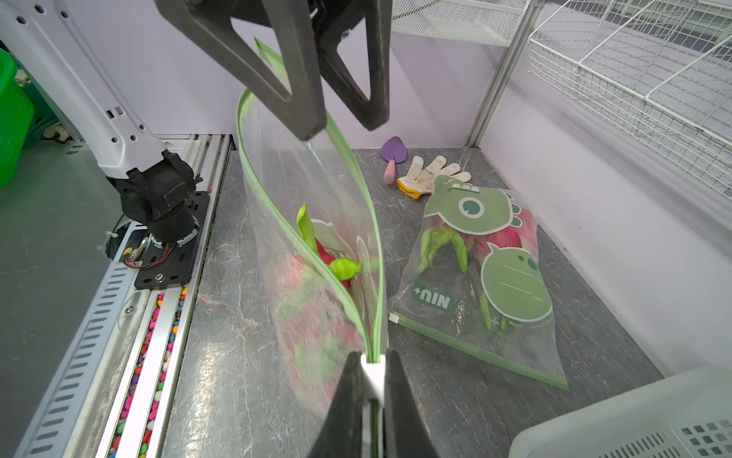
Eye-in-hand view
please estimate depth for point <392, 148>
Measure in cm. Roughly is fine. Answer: ~71 centimetres
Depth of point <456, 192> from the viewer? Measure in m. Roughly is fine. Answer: ~0.48 metres
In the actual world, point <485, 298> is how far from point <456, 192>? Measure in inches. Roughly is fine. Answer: ~7 inches
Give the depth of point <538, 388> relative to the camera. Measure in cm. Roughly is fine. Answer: ~37 centimetres
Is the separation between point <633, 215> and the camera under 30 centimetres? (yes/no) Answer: no
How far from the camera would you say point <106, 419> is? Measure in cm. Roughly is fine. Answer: ~29 centimetres
